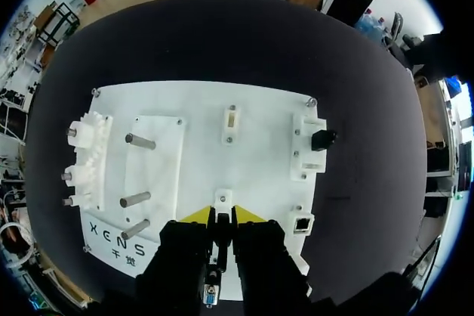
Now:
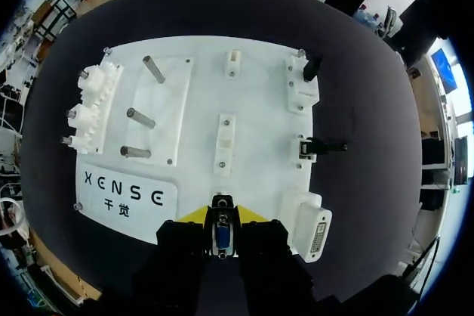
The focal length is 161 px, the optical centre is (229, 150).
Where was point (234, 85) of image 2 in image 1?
[232, 152]
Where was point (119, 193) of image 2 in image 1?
[124, 247]
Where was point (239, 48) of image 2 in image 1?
[237, 102]
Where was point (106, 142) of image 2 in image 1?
[106, 200]
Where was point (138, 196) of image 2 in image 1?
[142, 253]
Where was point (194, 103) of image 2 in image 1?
[188, 175]
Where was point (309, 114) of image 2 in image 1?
[312, 182]
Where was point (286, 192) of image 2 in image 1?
hidden
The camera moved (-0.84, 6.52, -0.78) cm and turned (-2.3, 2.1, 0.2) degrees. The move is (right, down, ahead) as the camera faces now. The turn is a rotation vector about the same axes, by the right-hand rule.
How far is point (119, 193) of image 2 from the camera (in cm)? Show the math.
Same point in image 1: (124, 247)
Lens distortion: too large to triangulate
Depth ≈ 14.3 cm
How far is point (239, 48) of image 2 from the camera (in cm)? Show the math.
Same point in image 1: (237, 102)
Lens distortion: too large to triangulate
Depth ≈ 16.3 cm
